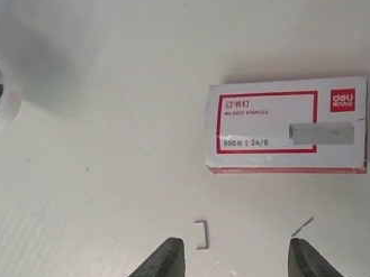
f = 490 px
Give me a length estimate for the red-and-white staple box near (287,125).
Approximately 0.066 m.
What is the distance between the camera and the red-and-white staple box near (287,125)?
Approximately 0.199 m.
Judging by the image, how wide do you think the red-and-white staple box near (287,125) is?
Approximately 0.038 m.
